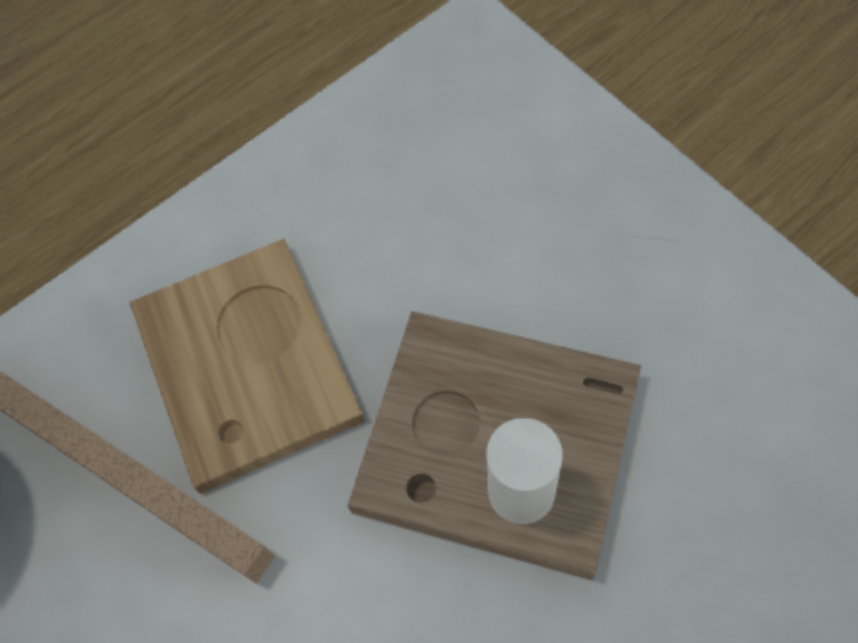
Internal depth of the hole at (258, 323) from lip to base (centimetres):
0.3
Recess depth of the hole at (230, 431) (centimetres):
0.5
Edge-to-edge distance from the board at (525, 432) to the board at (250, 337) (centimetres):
0.7
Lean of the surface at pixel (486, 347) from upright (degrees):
90
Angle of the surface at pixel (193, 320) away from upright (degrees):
90
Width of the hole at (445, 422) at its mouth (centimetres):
2.9
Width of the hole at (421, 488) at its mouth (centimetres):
1.2
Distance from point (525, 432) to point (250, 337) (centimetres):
14.8
